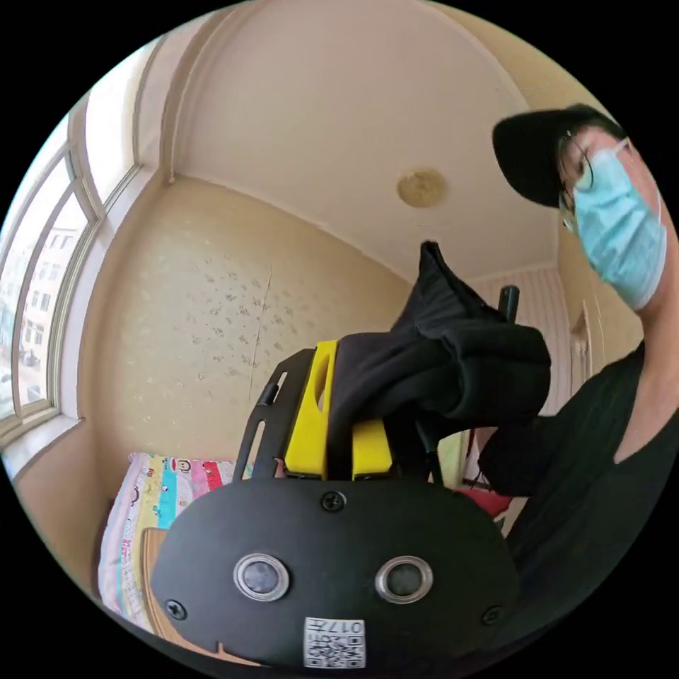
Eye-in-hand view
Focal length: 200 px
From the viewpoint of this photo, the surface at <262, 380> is 135 centimeters away.
